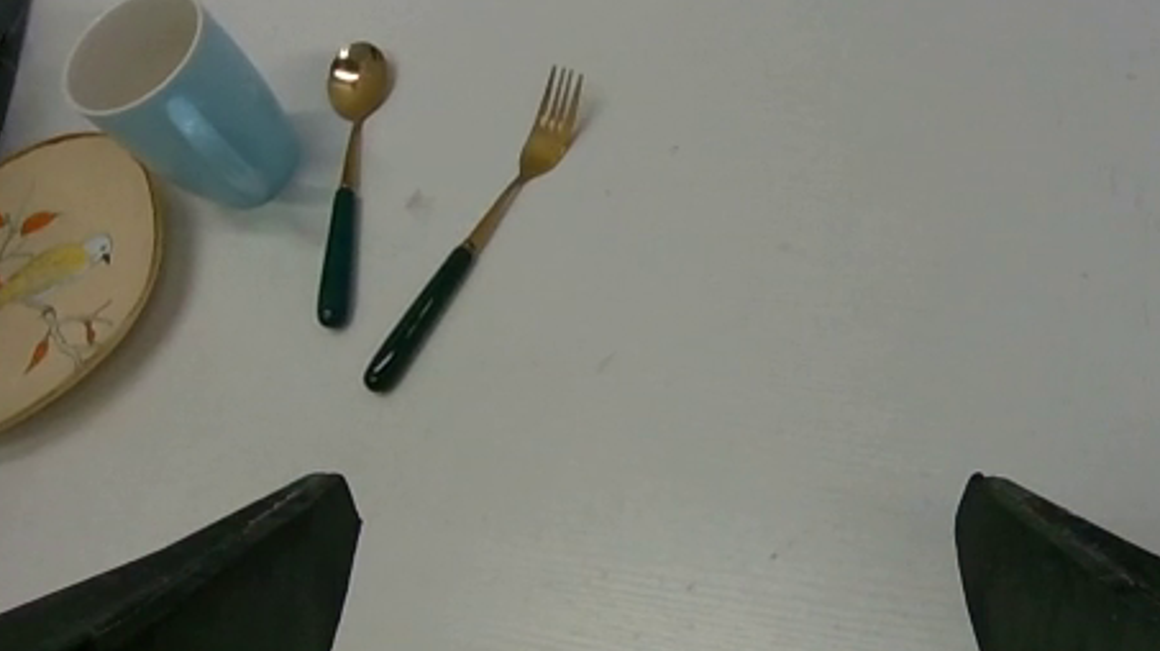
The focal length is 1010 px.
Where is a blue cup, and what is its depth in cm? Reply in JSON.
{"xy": [154, 42], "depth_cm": 52.1}
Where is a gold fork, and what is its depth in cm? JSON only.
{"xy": [546, 144], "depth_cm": 52.0}
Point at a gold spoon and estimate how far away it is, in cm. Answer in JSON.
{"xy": [359, 75], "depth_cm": 56.6}
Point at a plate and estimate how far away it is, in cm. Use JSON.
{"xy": [29, 278], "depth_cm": 58.7}
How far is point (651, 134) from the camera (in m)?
0.506
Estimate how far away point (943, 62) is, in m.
0.474
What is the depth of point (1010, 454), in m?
0.382
